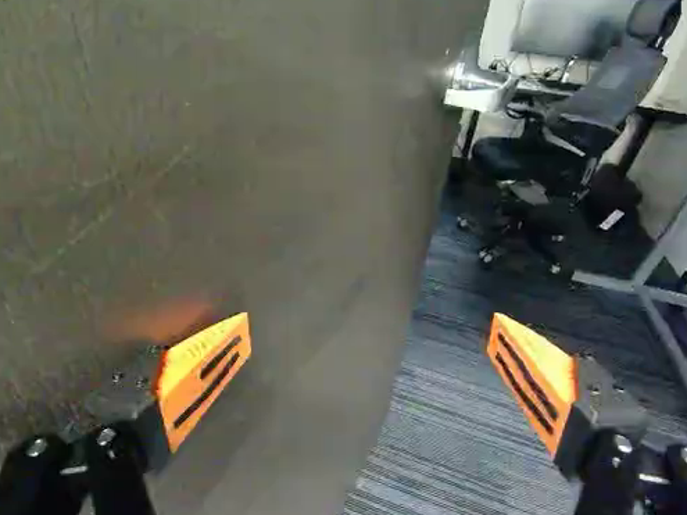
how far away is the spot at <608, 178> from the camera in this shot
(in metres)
2.24 meters
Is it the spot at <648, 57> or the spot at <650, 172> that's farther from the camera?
The spot at <650, 172>
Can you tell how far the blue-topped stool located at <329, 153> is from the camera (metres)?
The camera can't see the blue-topped stool from here.
